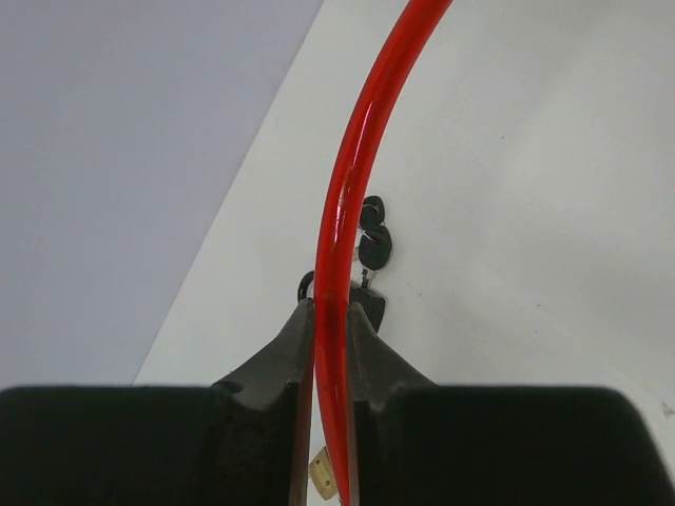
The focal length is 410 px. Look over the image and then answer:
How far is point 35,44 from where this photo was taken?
0.321 metres

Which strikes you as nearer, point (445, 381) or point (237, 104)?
point (445, 381)

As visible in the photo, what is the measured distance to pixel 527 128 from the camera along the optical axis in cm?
25.5

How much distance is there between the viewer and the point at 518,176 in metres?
0.255

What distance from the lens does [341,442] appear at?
13.8cm

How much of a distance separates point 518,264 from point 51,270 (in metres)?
0.456

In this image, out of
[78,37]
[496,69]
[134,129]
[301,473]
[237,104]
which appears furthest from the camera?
[237,104]

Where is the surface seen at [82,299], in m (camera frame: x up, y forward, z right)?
(-0.049, 0.475, -0.300)

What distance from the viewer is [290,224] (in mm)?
404

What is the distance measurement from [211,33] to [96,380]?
46.7cm

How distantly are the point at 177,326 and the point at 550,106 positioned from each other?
480 millimetres

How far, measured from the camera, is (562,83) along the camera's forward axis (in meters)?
0.245

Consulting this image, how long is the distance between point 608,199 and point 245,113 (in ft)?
1.190

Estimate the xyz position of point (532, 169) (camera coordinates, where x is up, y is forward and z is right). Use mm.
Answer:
(55, 250, 118)

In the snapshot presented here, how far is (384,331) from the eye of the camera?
0.308m

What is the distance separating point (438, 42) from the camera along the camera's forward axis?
0.313 metres

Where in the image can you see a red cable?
(340, 200)

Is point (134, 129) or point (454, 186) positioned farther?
point (134, 129)
